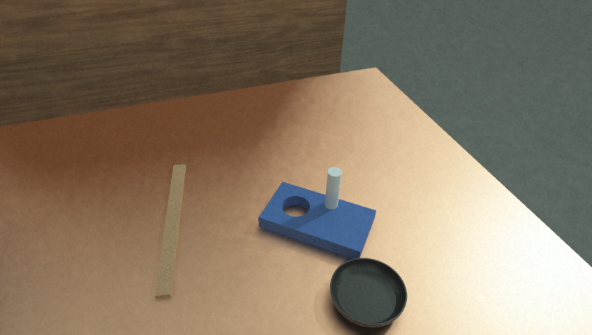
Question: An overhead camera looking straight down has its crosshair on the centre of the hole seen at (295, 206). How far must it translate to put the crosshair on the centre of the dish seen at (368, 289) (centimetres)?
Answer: about 13cm

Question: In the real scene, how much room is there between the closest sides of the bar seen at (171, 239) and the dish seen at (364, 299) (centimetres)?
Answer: about 16cm

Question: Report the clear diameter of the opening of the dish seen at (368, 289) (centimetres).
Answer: about 7cm

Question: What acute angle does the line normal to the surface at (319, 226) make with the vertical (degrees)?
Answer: about 0°

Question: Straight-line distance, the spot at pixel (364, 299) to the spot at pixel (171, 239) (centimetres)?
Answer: about 22cm

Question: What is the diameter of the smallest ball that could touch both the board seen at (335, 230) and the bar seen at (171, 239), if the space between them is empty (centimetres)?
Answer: about 9cm

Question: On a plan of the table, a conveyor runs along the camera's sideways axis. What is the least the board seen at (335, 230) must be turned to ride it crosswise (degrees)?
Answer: about 68°

